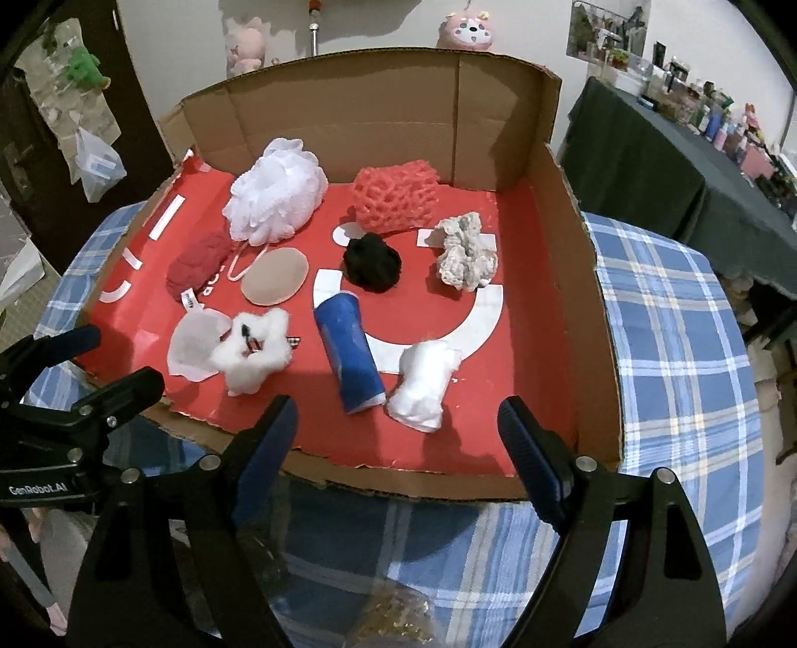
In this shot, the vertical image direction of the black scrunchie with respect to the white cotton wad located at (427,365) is up.
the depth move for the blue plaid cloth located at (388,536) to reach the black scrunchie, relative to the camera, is farther
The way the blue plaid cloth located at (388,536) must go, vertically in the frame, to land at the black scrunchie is up.
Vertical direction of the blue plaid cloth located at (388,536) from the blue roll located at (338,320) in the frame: down
